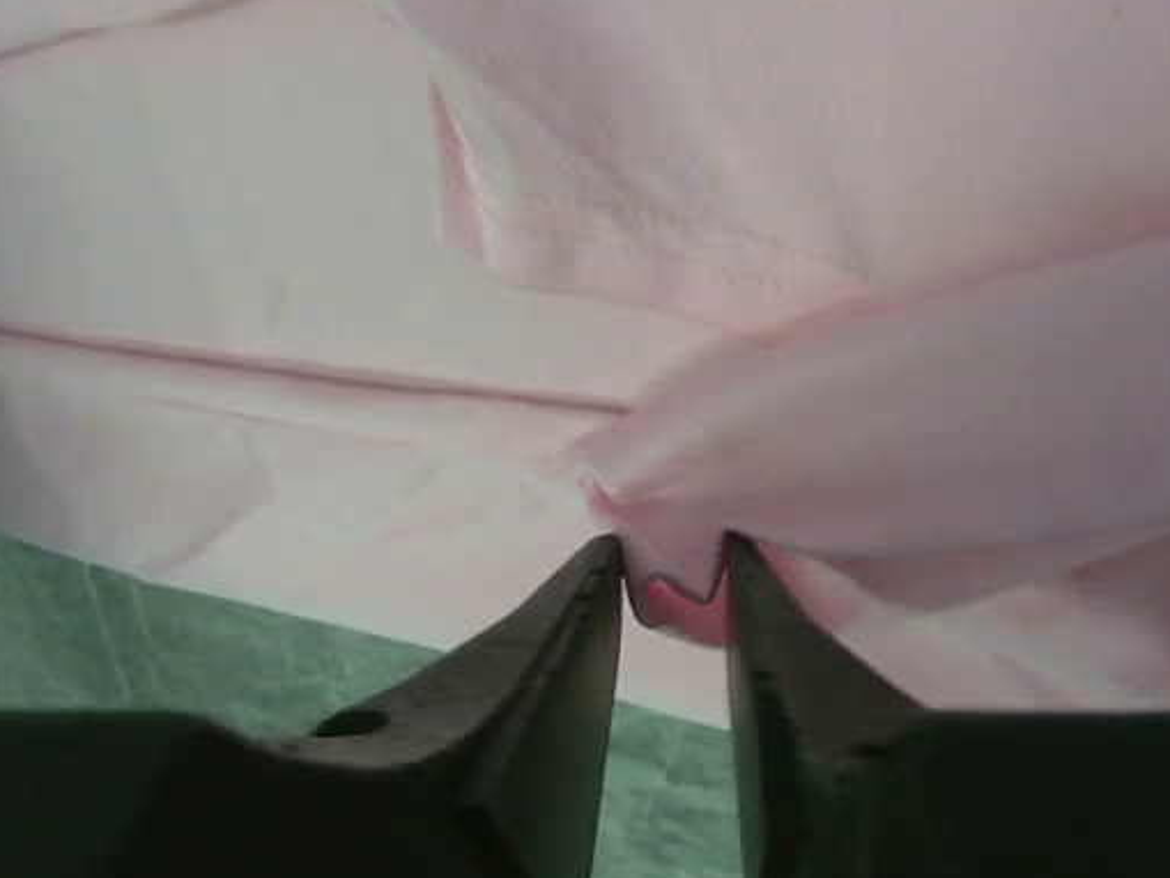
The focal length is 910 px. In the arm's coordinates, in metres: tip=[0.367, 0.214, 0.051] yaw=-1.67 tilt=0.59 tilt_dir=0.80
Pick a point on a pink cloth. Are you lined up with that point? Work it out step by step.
Pink cloth: at (1070, 164)
Where the gripper would land: (715, 511)
Gap right in the image ≈ 0.046 m
Gap up in the image ≈ 0.062 m
Image right, in the arm's axes = (cos(yaw), sin(yaw)) = (cos(-1.67), sin(-1.67)) = (-0.099, -0.995)
Image up, in the arm's axes = (-sin(yaw), cos(yaw)) = (0.995, -0.099)
Move = gap right × image right + gap up × image up = 0.046 × (-0.099, -0.995) + 0.062 × (0.995, -0.099) = (0.057, -0.052) m
Target = tip + move = (0.367, 0.214) + (0.057, -0.052) = (0.424, 0.162) m
Distance to move = √(0.057² + (-0.052)²) = 0.077 m
Lined up (within 0.02 m)? 0.077 ≥ 0.02, so no
